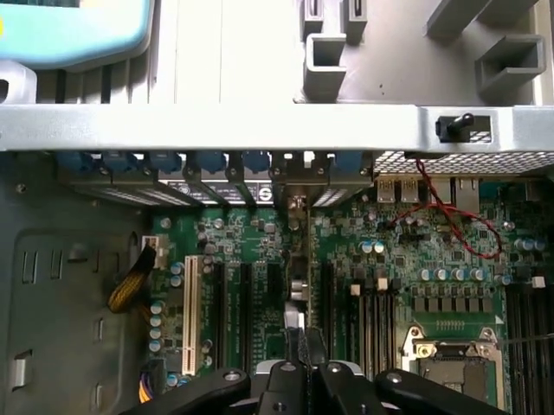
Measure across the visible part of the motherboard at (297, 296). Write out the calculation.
Real span ≈ 30.3 cm
Endpoints: (151, 296), (547, 296)
Apparent span = 547 − 151 = 396 px
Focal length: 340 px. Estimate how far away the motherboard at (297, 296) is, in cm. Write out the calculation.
Distance = focal length × real span / apparent span = 340 × 30.3 / 396 = 26.0 cm
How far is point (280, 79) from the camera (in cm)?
29.4
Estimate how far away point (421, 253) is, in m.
0.266
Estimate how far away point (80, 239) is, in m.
0.183
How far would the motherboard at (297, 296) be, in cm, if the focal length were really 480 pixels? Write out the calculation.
Distance = focal length × real span / apparent span = 480 × 30.3 / 396 = 36.7 cm
